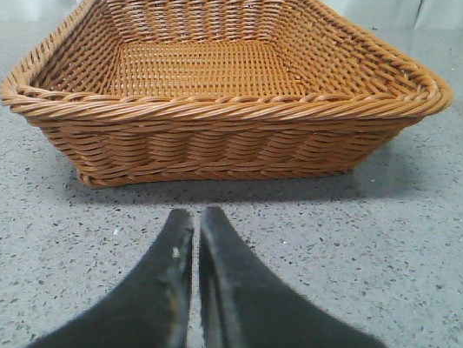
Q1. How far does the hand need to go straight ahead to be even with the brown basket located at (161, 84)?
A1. About 0.276 meters

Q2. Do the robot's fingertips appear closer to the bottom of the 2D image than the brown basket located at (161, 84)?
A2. Yes

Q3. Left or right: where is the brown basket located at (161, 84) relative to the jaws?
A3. Left

